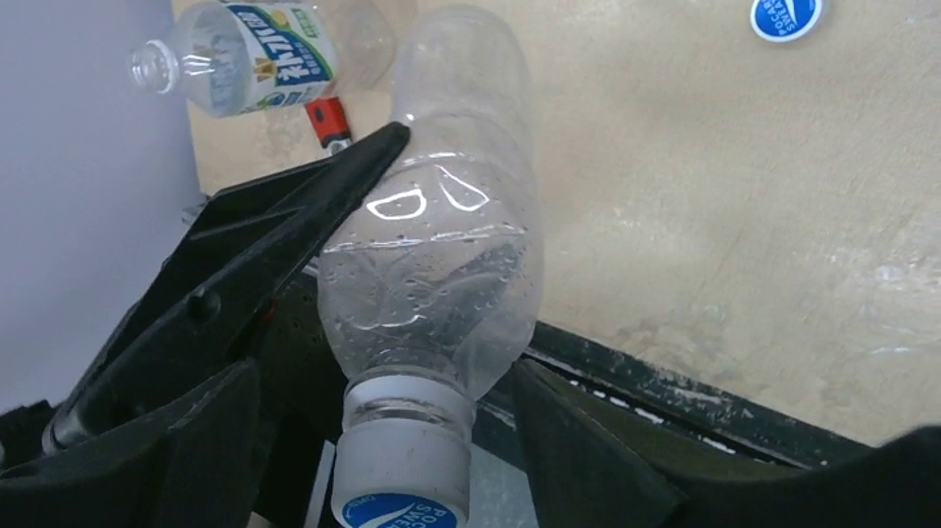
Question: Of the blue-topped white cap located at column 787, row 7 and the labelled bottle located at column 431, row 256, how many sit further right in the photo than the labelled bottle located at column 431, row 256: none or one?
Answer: one

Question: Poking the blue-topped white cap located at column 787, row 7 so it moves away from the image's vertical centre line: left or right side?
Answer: left

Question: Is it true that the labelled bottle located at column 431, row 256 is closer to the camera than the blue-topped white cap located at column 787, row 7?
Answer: yes

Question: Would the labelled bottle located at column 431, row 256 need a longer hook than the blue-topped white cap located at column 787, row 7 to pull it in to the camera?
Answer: no

